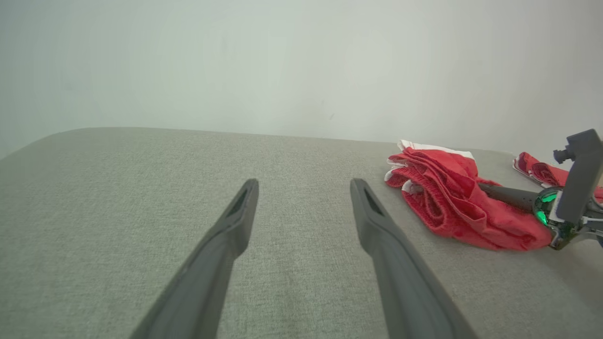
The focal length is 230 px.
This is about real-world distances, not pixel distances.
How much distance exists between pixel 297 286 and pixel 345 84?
1.591 feet

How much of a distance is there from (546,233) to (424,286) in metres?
0.278

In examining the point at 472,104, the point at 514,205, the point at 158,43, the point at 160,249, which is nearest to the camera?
the point at 160,249

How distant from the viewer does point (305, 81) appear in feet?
1.745

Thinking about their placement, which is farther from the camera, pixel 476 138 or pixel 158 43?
pixel 476 138

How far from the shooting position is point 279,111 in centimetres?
56.0

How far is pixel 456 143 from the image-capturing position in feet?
2.257

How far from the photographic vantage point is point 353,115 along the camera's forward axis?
1.959 ft

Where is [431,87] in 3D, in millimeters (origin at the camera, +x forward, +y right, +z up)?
(587, 345, 197)

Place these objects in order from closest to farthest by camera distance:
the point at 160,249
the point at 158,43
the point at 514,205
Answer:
the point at 160,249, the point at 514,205, the point at 158,43

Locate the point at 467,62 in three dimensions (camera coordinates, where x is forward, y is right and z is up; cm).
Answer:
(56.5, 43.0, 25.7)

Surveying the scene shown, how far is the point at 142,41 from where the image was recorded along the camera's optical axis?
441 millimetres

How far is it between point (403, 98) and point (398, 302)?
621mm

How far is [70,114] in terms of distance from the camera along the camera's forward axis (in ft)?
1.595

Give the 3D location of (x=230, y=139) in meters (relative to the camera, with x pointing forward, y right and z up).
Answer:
(0.373, -0.110, 0.039)

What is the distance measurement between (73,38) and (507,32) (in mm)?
967

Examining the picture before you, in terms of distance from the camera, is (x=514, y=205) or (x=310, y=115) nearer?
(x=514, y=205)

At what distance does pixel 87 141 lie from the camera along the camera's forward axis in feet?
1.050

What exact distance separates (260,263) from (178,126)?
1.531ft

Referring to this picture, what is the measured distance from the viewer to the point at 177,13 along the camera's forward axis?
42.8cm

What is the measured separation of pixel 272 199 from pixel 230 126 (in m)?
0.362

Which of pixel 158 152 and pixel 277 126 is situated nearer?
pixel 158 152

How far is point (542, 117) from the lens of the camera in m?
0.675
